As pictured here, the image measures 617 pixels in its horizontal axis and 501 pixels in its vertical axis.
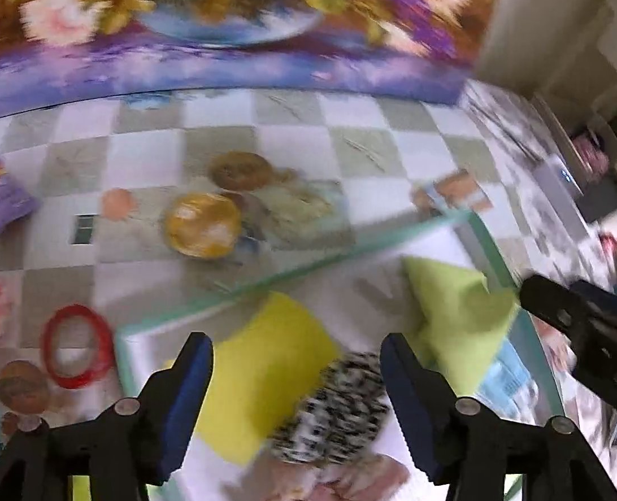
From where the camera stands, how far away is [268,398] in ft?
0.589

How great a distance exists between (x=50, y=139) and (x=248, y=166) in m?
0.196

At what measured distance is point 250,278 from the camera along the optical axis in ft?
0.786

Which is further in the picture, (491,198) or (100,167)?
(491,198)

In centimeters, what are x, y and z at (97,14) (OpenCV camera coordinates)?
(-18.2, -20.8, 20.9)

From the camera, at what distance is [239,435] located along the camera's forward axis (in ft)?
0.561

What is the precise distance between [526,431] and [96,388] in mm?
233

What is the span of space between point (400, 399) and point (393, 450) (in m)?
0.155

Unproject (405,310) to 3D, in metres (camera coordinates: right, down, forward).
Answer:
(0.074, 0.046, 0.254)

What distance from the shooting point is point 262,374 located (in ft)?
0.604

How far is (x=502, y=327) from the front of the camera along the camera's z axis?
0.672 ft

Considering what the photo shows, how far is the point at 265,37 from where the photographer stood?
275 millimetres

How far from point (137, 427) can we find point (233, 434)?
0.401ft

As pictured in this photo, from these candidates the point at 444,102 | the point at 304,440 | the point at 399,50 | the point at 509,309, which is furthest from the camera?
the point at 444,102

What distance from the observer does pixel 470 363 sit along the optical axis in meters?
0.195

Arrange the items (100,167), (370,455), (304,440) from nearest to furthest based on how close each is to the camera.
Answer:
(304,440) < (370,455) < (100,167)

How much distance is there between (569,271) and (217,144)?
15.85 inches

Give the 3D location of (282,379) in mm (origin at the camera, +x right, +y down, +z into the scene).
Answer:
(-14, 72, 185)

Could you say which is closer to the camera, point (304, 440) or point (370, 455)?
point (304, 440)

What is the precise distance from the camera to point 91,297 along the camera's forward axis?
0.680 feet

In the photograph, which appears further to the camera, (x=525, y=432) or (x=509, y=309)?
(x=509, y=309)

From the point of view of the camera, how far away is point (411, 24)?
0.941 feet

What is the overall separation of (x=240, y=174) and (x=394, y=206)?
132mm
